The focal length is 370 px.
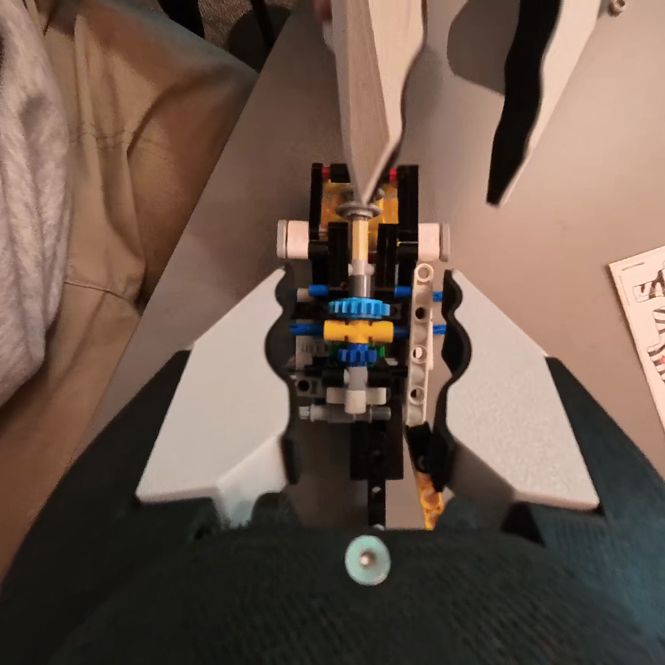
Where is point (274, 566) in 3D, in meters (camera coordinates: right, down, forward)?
(-0.007, 0.030, 0.053)

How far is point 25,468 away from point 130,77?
23.2cm

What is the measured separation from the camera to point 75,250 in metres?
0.215

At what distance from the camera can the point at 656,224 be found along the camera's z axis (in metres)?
0.170

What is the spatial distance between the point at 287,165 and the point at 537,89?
116 millimetres

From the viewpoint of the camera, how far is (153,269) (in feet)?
0.818

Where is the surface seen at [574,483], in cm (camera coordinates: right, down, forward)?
(4.2, 2.5, 6.2)

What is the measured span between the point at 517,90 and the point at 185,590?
157 millimetres

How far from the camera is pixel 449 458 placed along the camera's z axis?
73 millimetres

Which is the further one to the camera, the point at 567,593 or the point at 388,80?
the point at 388,80

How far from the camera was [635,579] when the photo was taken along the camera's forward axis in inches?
1.98

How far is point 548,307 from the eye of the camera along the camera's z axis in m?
0.177

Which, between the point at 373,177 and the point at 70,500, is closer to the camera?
the point at 70,500

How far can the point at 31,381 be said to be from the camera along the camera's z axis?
22.7 cm

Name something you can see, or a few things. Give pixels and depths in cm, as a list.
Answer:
- lego assembly [360,339]: 13.1 cm

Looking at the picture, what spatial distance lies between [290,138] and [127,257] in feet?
0.418

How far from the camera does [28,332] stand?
0.179m

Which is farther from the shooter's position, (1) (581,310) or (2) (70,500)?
(1) (581,310)
